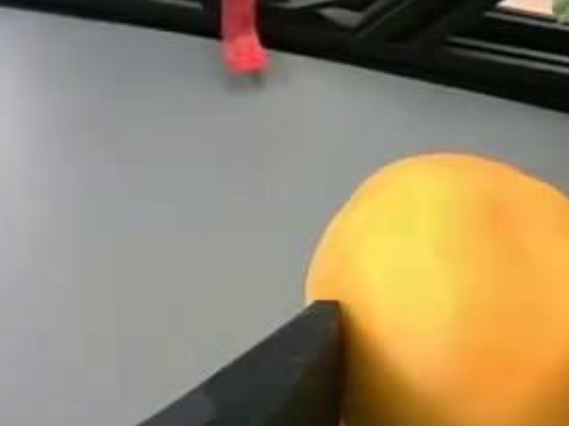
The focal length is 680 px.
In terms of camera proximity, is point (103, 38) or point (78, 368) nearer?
point (78, 368)

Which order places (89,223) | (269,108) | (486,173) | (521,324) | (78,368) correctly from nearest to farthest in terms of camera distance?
(521,324) → (486,173) → (78,368) → (89,223) → (269,108)

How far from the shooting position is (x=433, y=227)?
9.8 centimetres

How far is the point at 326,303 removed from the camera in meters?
0.105

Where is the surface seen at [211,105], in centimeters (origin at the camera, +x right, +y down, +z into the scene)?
(-2.2, -3.5, 22.9)

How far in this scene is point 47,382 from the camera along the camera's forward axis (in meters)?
0.137

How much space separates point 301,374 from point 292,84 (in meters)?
0.175

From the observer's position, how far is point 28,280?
159 mm

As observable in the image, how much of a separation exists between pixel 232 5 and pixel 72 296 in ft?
0.448

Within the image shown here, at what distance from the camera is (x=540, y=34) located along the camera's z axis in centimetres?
26.1

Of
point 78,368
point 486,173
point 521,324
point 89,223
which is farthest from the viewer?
point 89,223

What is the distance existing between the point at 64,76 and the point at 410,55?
119 mm

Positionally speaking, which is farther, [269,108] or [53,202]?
[269,108]

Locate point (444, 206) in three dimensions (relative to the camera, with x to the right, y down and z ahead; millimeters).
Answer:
(24, -1, 101)

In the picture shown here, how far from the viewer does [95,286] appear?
0.158 metres

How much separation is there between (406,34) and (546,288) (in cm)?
18.1

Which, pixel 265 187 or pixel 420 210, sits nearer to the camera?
pixel 420 210

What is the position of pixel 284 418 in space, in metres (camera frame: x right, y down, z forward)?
(0.000, 0.022, 0.075)

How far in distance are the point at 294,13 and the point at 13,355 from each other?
16.7cm

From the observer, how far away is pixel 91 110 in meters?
0.222

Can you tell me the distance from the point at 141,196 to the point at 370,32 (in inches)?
4.51

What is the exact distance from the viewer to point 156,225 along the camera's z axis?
17.7cm

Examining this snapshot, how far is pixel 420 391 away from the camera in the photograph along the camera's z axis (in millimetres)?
89
